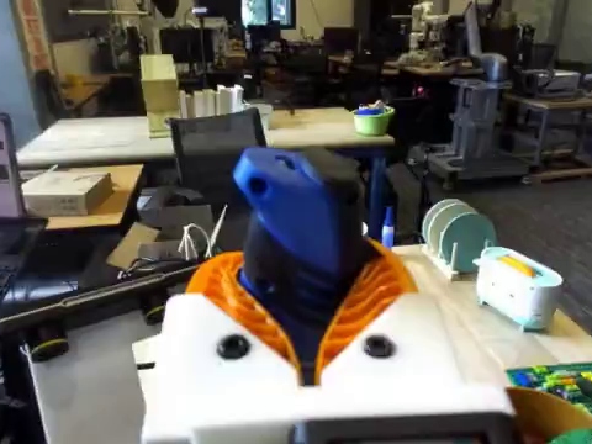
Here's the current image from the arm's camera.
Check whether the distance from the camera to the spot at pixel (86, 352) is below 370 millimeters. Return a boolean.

true

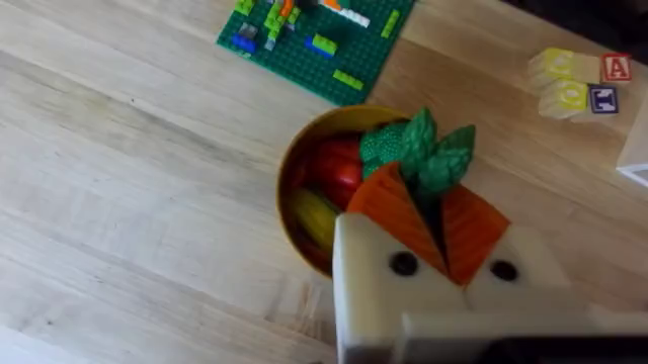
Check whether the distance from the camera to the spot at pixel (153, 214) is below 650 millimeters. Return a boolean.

true

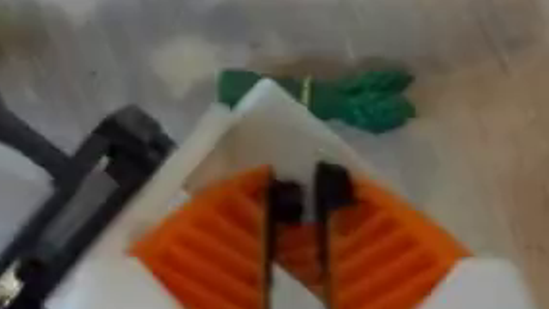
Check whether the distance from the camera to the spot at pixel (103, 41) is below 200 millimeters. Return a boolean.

false

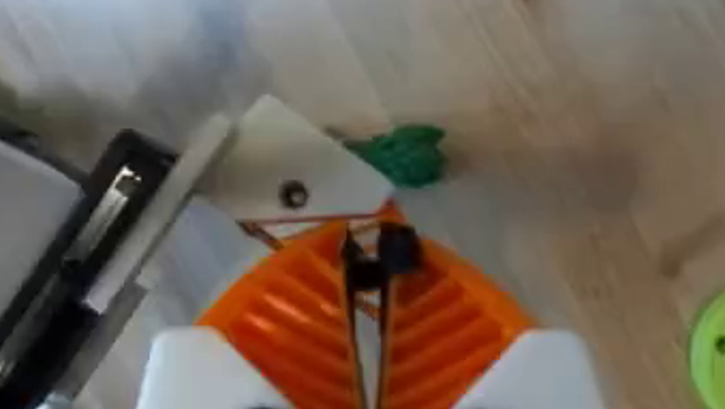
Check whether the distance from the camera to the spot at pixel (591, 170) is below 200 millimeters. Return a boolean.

false

